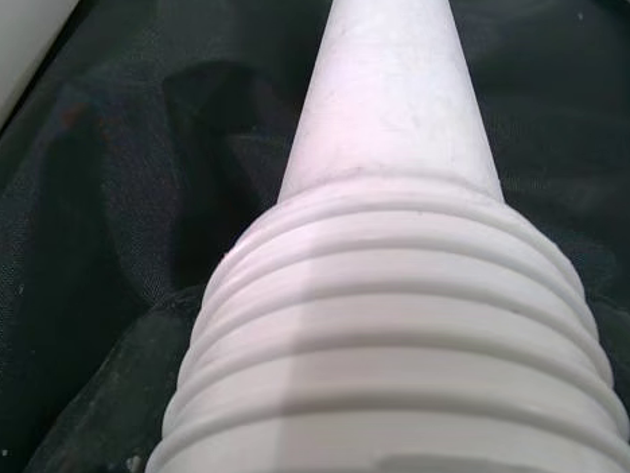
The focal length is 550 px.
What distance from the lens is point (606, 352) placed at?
6.9cm

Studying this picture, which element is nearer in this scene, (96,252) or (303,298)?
(303,298)

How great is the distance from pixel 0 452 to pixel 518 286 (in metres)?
0.075

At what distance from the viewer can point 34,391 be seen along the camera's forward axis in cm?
8.4

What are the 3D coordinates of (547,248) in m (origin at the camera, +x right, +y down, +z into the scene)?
(0.028, 0.001, 0.064)

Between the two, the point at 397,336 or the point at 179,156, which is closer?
the point at 397,336

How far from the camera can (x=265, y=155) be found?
127 mm

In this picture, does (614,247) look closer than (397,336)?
No

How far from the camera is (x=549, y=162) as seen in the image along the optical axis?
0.128m

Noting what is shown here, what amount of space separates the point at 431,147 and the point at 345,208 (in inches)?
0.90

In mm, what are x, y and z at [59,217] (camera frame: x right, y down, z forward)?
(-50, -4, 106)

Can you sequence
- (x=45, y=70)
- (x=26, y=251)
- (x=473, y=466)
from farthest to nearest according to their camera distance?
(x=45, y=70), (x=26, y=251), (x=473, y=466)

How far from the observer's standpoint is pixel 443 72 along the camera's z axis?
0.319 feet

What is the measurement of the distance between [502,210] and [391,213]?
0.52 inches

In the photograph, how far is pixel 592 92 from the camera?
152mm

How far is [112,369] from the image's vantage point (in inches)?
2.67

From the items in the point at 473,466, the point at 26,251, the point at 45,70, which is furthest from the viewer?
the point at 45,70

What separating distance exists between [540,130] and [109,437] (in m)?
0.119

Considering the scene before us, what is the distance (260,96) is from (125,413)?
9.7 centimetres

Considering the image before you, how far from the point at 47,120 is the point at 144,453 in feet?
0.288

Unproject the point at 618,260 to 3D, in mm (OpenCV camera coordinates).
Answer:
(64, 5, 113)

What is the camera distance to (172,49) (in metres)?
0.146

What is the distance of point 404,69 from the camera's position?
9.5 cm
